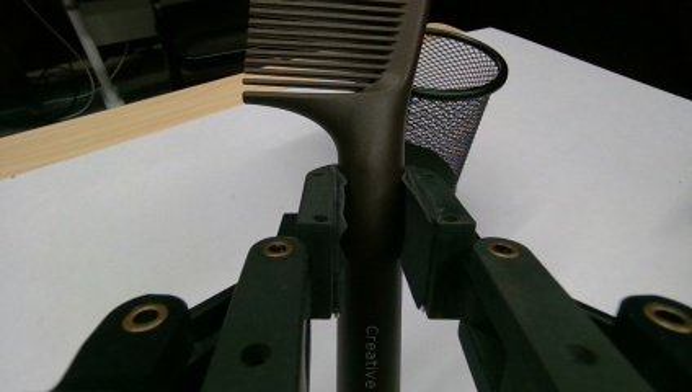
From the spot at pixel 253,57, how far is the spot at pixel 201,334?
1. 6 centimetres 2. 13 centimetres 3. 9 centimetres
1
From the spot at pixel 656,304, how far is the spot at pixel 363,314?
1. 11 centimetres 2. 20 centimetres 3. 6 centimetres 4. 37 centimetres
3
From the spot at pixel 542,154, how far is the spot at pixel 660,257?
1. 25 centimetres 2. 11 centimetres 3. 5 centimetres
2
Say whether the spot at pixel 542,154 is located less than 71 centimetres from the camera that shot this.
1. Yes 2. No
1
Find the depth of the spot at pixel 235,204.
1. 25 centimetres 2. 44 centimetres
1
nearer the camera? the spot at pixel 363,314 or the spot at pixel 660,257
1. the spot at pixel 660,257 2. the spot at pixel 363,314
2
